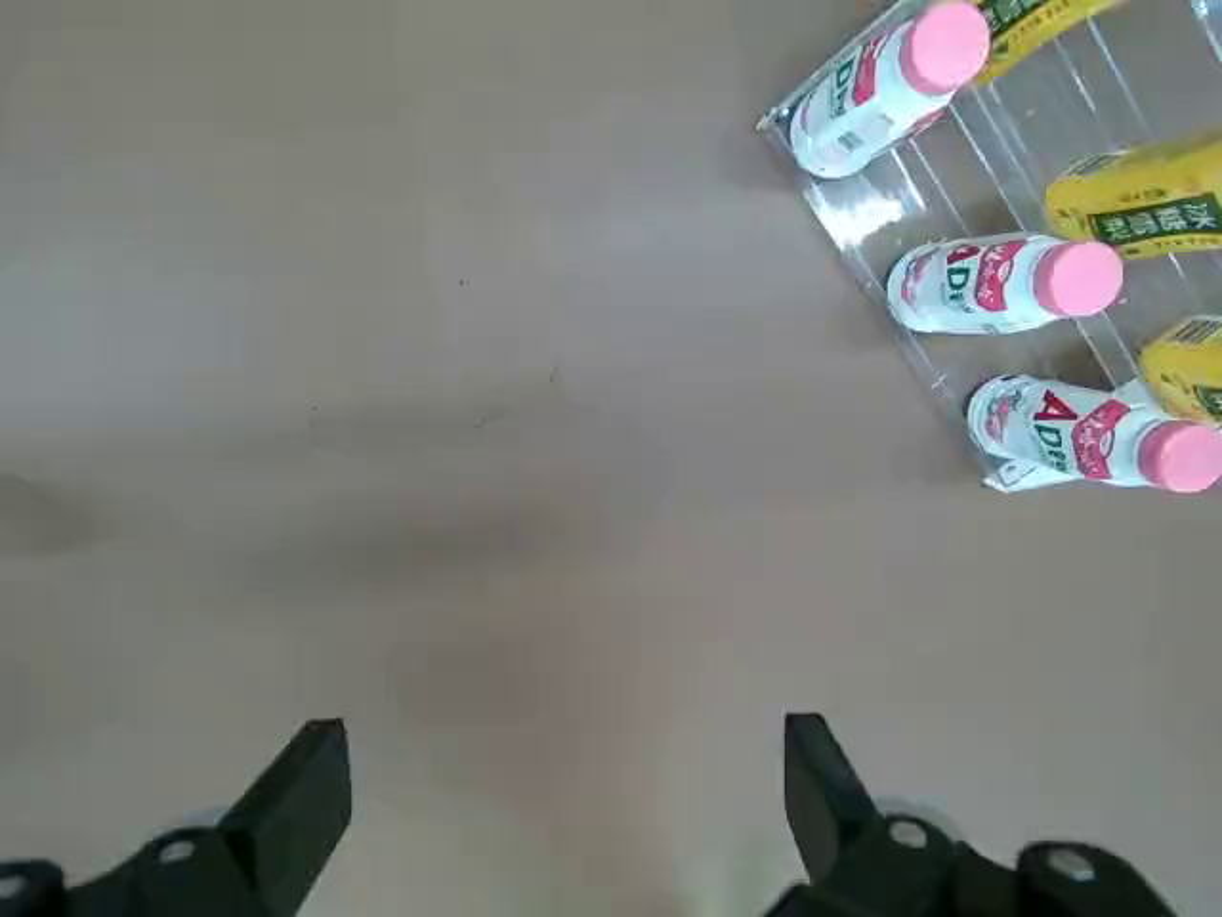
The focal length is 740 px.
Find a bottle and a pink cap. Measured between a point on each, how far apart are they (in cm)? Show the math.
Bottle: at (892, 85), depth: about 38.7 cm
Pink cap: at (1079, 276), depth: about 38.3 cm
Offset in the image plane: about 14.0 cm
Depth offset = 38.7 - 38.3 = 0.4 cm
Straight-line distance = sqrt(offset in the image plane^2 + depth offset^2) = sqrt(14.0^2 + 0.4^2) = 14.0 cm
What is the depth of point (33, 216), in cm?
55.1
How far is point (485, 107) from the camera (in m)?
0.543
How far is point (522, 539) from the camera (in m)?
0.611
